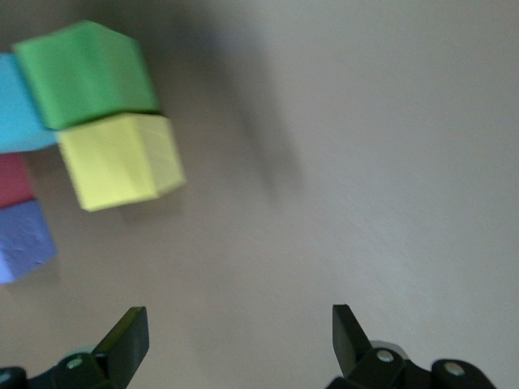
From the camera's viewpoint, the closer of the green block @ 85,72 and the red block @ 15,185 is the green block.
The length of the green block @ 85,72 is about 4 inches.
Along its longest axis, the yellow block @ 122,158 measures 3 inches.
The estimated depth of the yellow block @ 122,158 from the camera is 9 inches.
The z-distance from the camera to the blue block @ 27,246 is 11 inches.
